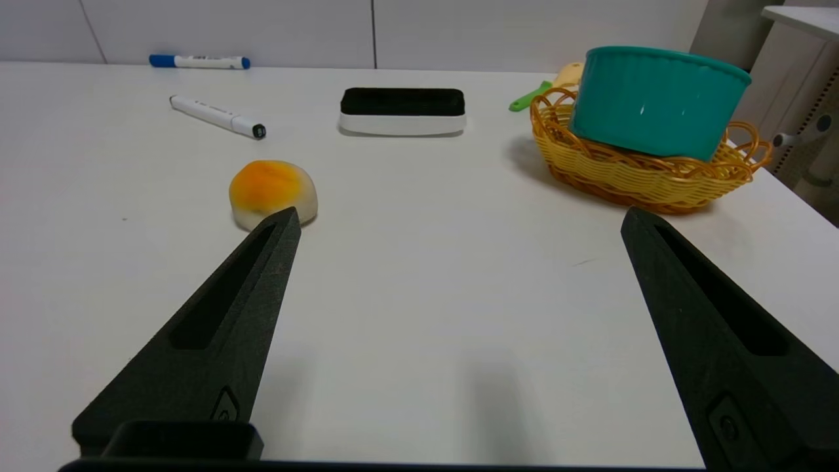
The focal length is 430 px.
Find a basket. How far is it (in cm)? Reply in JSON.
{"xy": [668, 185], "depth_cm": 31.9}
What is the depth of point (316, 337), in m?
0.242
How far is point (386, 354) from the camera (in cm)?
23.4
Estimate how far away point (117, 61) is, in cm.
62.8
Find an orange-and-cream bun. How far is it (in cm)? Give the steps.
Pixel: (272, 185)
Edge pixels: (230, 198), (314, 187)
Apparent span = √((314 - 230)² + (198 - 187)²) = 85 px
Actual span ≈ 5.9 cm
Distance from the camera = focal length · actual span / apparent span = 430 · 5.9 / 85 = 29.8 cm
